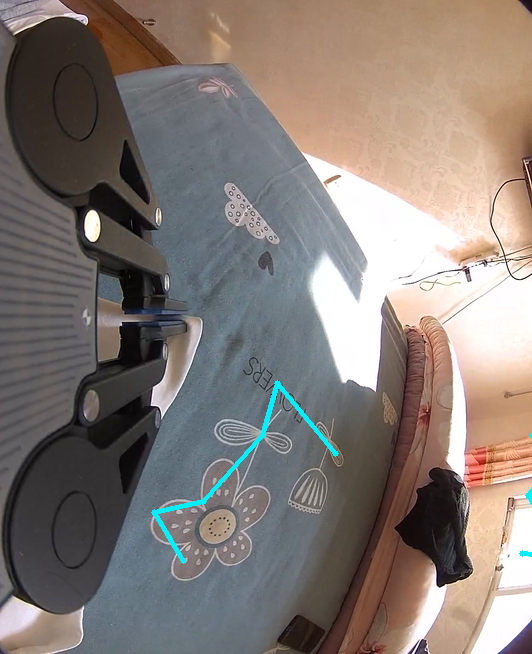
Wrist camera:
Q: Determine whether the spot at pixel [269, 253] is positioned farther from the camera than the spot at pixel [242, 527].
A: yes
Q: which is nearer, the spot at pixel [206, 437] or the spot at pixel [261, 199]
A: the spot at pixel [206, 437]
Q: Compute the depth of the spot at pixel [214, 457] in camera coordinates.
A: 0.344 meters
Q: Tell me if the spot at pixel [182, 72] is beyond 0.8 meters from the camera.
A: no
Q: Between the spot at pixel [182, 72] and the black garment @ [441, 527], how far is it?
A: 1.085 meters
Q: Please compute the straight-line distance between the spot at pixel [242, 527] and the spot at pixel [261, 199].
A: 0.529 meters
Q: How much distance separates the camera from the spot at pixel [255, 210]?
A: 0.502 meters
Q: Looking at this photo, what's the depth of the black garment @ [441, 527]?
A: 0.432 meters
